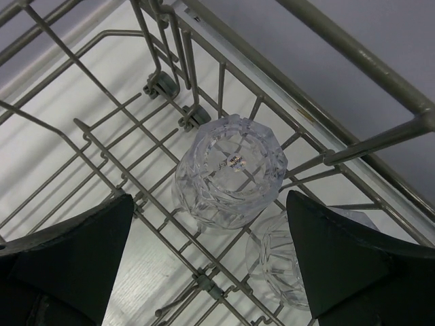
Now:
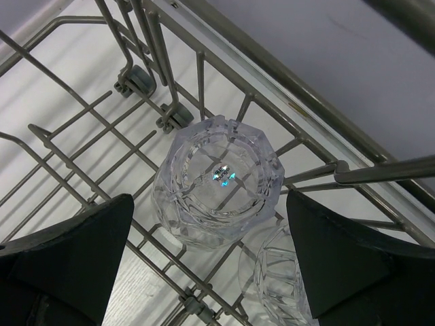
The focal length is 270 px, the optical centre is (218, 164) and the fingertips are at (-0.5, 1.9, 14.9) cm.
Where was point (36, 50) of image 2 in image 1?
[83, 57]
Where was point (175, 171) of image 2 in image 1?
[197, 158]
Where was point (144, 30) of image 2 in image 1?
[177, 44]
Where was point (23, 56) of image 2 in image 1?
[74, 61]
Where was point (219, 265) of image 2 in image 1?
[229, 249]
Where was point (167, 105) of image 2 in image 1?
[188, 107]
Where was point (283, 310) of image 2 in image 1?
[284, 282]
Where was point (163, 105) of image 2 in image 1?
[185, 107]
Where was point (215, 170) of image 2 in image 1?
[230, 158]
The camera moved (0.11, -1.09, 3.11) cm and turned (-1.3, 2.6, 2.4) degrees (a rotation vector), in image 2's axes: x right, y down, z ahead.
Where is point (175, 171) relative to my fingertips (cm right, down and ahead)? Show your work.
Match in image 1: (197, 158)
Lens distortion: small
Corrected for the turn = (197, 158) rotated by (1.3, -2.6, -2.4) degrees = (184, 153)
Disparity in y = 153 − 171 = -18 px
Pixels from centre = 153 − 164 = -11 px
Depth = (focal length × move down − pixels from centre × move ahead) ÷ disparity = (270 × (-1.09) − (-11) × 3.11) ÷ (-18) = (-294.3 − (-34.21)) ÷ (-18) = -260.09 ÷ (-18) = 14.4 cm
Right of the camera = (x − centre x) × depth ÷ focal length = (175 − 218) × 14.4 ÷ 270 = -2.3 cm
Down from the camera = (y − centre y) × depth ÷ focal length = (171 − 164) × 14.4 ÷ 270 = 0.4 cm
From the fingertips = (right, down, depth) − fingertips = (-2.3, 0.4, 14.4) − (-0.5, 1.9, 14.9) = (-1.8, -1.5, -0.5) cm
Between the fingers? maybe
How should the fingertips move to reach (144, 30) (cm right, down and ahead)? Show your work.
Match in image 1: (177, 44)
Lens distortion: small
Corrected for the turn = (177, 44) rotated by (1.3, -2.6, -2.4) degrees = (159, 38)
Disparity in x = 159 − 144 = 15 px
Pixels from centre = 159 − 218 = -59 px
Depth = (focal length × move right − pixels from centre × move ahead) ÷ disparity = (270 × 0.11 − (-59) × 3.11) ÷ 15 = (29.7 − (-183.49)) ÷ 15 = 213.19 ÷ 15 = 14.2 cm
Right of the camera ≈ -4.0 cm
Down from the camera ≈ -7.2 cm
From the fingertips = (right, down, depth) − fingertips = (-4.0, -7.2, 14.2) − (-0.5, 1.9, 14.9) = (-3.5, -9.1, -0.7) cm
Between the fingers? no
